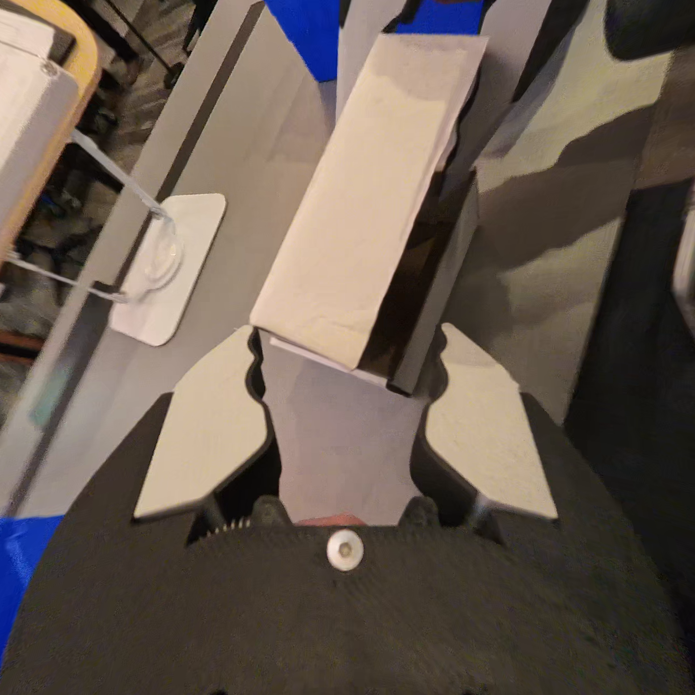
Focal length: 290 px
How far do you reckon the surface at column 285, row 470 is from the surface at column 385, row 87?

26.5 centimetres

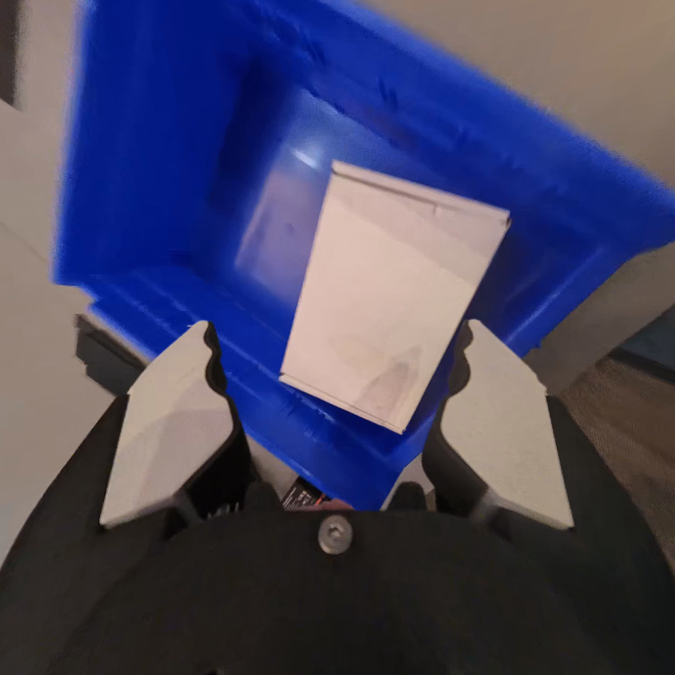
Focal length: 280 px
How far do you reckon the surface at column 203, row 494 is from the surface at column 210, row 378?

3.6 centimetres

